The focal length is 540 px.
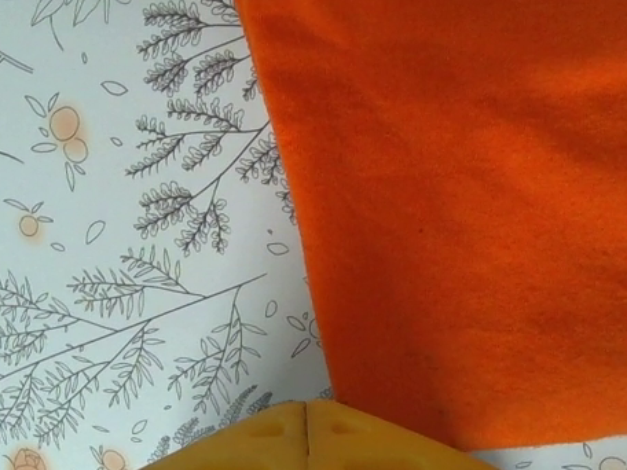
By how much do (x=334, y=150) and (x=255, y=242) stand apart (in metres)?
0.046

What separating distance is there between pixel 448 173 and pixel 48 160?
139mm

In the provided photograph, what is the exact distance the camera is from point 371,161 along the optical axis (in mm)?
141

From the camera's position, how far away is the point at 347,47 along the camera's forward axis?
13.6 cm

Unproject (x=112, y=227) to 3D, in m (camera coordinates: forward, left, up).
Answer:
(0.187, 0.071, 0.003)

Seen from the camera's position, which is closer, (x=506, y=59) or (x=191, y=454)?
(x=191, y=454)

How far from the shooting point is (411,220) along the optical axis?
14.1 cm

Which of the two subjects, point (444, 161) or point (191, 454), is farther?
point (444, 161)

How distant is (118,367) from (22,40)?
12.2 cm

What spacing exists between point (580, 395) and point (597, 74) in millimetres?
77

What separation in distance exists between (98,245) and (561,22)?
0.520 feet

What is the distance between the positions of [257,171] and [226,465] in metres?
0.110

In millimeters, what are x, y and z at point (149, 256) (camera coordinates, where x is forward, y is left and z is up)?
(185, 57, -7)

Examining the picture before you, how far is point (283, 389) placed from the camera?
0.182m

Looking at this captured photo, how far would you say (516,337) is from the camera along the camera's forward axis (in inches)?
5.41

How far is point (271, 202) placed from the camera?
16.9 centimetres

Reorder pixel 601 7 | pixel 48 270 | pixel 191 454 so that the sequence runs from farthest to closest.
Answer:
pixel 48 270, pixel 601 7, pixel 191 454

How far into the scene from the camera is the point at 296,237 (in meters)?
0.169

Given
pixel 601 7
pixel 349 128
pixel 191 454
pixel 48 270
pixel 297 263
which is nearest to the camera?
pixel 191 454

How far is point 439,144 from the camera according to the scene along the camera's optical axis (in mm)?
136

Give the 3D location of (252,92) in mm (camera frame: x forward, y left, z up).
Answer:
(163, 19, 44)

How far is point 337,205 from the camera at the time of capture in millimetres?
145
